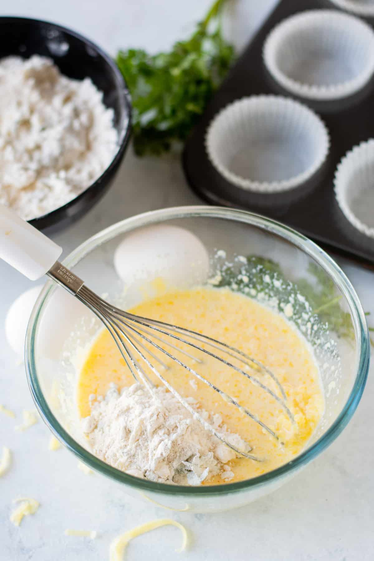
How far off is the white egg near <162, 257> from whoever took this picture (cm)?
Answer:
51.7 centimetres or so.
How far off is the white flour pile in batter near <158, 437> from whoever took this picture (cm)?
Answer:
43.8 centimetres or so.
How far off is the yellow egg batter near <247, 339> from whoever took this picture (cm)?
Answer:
50.2 centimetres or so.
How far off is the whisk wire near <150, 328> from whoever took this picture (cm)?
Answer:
47.6 centimetres or so.
